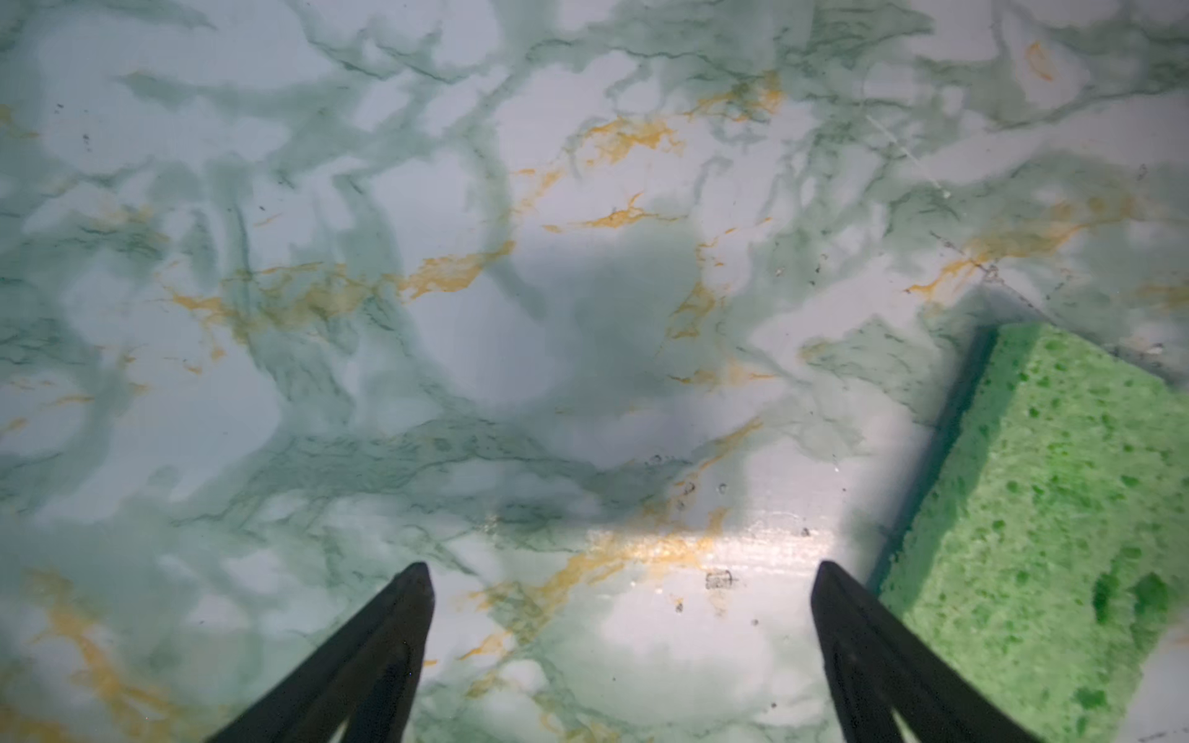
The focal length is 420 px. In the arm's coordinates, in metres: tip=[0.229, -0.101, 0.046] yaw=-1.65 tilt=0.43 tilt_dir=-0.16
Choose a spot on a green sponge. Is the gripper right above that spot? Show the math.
Green sponge: pixel (1038, 574)
Where the gripper would land: (611, 507)
Offset right in the image ~ 0.121 m
Offset up in the image ~ -0.013 m
Image right, in the arm's axes = (cos(yaw), sin(yaw)) = (cos(-1.65), sin(-1.65)) = (-0.079, -0.997)
Image up, in the arm's axes = (-sin(yaw), cos(yaw)) = (0.997, -0.079)
Move = offset right * image right + offset up * image up = 0.121 * (-0.079, -0.997) + (-0.013) * (0.997, -0.079) = (-0.023, -0.120) m
Target = tip + move = (0.229, -0.101) + (-0.023, -0.120) = (0.206, -0.221) m
Distance to move = sqrt((-0.023)**2 + (-0.120)**2) = 0.122 m
Lined up (within 0.02 m)? 0.122 >= 0.02, so no
